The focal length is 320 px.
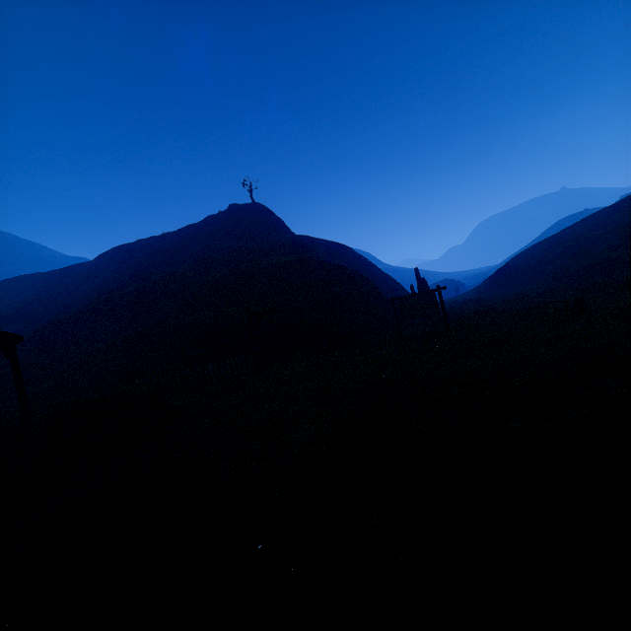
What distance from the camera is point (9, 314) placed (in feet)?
132

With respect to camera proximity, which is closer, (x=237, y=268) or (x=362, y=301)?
(x=362, y=301)

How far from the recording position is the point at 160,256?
39.8 meters

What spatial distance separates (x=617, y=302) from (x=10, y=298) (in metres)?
74.6

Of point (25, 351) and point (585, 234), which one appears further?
point (585, 234)

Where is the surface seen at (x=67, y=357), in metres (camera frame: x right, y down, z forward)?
(-17.29, 2.92, 22.00)

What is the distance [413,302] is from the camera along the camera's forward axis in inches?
629

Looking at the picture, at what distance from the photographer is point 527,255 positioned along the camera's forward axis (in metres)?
45.0

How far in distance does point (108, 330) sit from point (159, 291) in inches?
206

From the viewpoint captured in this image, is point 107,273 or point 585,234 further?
point 107,273

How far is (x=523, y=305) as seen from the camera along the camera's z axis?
19.6 metres

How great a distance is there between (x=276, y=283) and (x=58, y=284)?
4556cm

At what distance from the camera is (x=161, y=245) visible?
4441cm

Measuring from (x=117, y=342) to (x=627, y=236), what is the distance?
1471 inches

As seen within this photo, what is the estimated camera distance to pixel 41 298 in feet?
143

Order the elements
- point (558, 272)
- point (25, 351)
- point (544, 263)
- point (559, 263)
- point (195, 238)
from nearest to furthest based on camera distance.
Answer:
point (25, 351) < point (558, 272) < point (559, 263) < point (544, 263) < point (195, 238)

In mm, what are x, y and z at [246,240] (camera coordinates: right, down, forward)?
(-8681, -9555, 39969)

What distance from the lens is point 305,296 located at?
2016 cm

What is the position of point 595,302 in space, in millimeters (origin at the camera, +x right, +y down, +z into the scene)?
(12265, -584, 13844)

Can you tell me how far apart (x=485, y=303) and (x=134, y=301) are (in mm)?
30835

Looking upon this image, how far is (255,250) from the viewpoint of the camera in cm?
3216

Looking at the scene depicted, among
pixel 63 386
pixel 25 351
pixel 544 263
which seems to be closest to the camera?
pixel 63 386

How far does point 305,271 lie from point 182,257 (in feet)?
71.7
